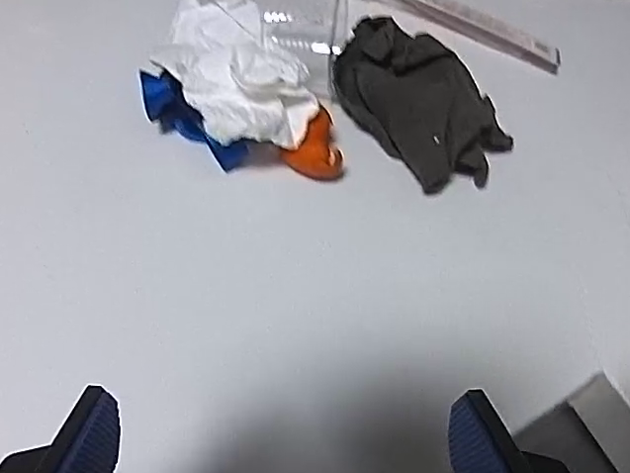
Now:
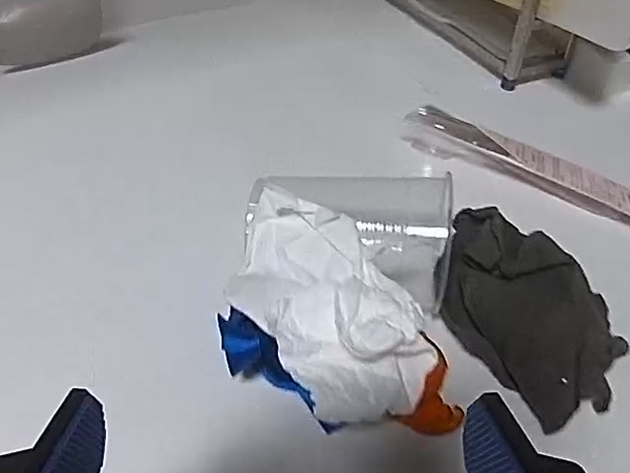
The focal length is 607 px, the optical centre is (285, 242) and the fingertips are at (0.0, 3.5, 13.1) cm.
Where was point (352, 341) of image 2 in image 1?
[243, 80]
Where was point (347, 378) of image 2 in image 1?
[238, 110]
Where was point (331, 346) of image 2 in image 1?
[227, 88]
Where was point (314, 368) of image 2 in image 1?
[211, 102]
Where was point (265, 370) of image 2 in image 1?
[177, 117]
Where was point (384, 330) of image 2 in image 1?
[268, 71]
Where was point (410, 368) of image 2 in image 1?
[295, 113]
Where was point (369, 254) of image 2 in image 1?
[269, 31]
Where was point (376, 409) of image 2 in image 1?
[261, 137]
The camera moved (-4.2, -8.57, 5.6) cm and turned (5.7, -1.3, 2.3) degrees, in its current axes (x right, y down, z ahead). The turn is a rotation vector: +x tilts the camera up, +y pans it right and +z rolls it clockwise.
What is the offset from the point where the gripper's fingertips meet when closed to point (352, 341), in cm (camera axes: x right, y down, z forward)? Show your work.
Match in image 1: (243, 80)
Lens distortion: small
Corrected for the turn = (243, 80) rotated by (-5.7, 1.3, -2.3) degrees = (252, 145)
Shift in y = 145 − 341 = -196 px
Pixels from centre = 145 − 242 = -97 px
Depth = (focal length × move down − pixels from centre × move ahead) / shift = (607 × (-8.57) − (-97) × 5.6) / (-196) = (-5201.99 − (-543.2)) / (-196) = -4658.79 / (-196) = 23.8 cm
Right of the camera = (x − centre x) × depth / focal length = (352 − 285) × 23.8 / 607 = 2.6 cm
Down from the camera = (y − centre y) × depth / focal length = (341 − 242) × 23.8 / 607 = 3.9 cm
From the fingertips = (right, down, depth) − fingertips = (2.6, 3.9, 23.8) − (0.0, 3.5, 13.1) = (2.6, 0.4, 10.7) cm
Between the fingers? no
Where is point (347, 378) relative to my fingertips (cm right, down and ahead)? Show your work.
Match in image 1: (238, 110)
Lens distortion: small
Corrected for the turn = (238, 110) rotated by (-5.7, 1.3, -2.3) degrees = (249, 174)
Shift in y = 174 − 378 = -204 px
Pixels from centre = 174 − 242 = -68 px
Depth = (focal length × move down − pixels from centre × move ahead) / shift = (607 × (-8.57) − (-68) × 5.6) / (-204) = (-5201.99 − (-380.8)) / (-204) = -4821.19 / (-204) = 23.6 cm
Right of the camera = (x − centre x) × depth / focal length = (347 − 285) × 23.6 / 607 = 2.4 cm
Down from the camera = (y − centre y) × depth / focal length = (378 − 242) × 23.6 / 607 = 5.3 cm
From the fingertips = (right, down, depth) − fingertips = (2.4, 5.3, 23.6) − (0.0, 3.5, 13.1) = (2.4, 1.8, 10.5) cm
Between the fingers? no
